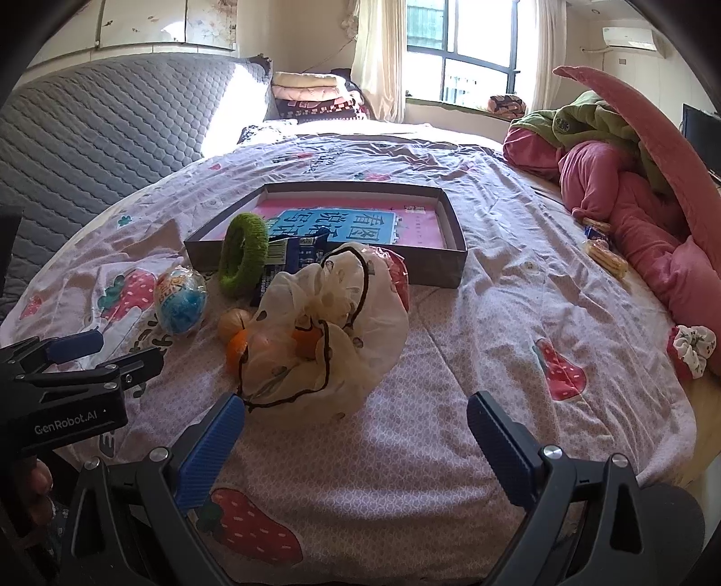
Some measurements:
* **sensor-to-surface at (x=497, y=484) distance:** 12.2 cm
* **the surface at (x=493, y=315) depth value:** 21.9 cm
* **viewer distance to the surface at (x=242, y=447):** 14.1 cm
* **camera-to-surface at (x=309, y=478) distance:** 13.2 cm
